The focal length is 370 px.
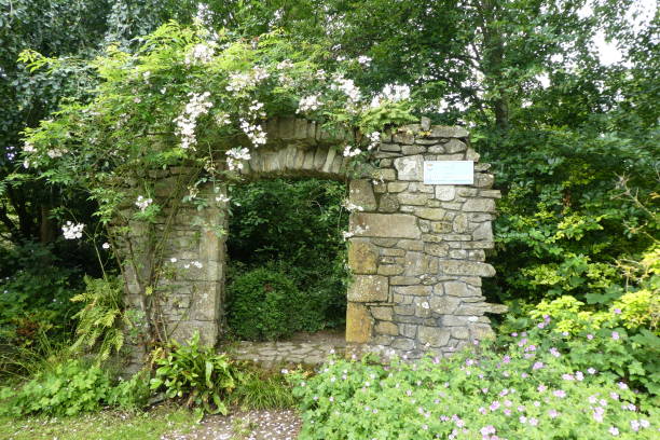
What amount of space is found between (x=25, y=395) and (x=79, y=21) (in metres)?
4.07

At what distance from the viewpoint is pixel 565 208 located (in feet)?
13.5

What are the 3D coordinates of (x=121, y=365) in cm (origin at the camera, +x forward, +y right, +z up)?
(385, -217, -151)

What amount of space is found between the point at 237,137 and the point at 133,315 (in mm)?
2089

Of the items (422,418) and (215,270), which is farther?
(215,270)

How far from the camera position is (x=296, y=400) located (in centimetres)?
345

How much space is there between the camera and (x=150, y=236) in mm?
3941

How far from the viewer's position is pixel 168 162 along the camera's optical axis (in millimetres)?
3584

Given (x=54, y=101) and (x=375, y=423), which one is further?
(x=54, y=101)

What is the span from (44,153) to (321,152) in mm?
2630

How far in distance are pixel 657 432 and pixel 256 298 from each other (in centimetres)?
392

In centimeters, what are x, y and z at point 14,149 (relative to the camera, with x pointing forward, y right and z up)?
(446, -380, 85)

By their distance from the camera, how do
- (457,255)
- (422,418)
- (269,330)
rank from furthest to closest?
(269,330), (457,255), (422,418)

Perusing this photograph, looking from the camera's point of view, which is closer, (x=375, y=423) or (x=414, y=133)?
(x=375, y=423)

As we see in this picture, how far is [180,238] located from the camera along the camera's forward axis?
399 centimetres

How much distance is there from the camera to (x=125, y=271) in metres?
4.03

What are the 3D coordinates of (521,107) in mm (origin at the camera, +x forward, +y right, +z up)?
(5539, 2862, 1685)

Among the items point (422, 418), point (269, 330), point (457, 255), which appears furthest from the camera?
point (269, 330)

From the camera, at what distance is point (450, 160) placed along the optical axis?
3.69m

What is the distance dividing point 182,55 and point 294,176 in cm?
161

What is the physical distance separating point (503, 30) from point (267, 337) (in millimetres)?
5023

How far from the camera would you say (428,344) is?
3541 millimetres

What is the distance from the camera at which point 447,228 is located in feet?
12.1
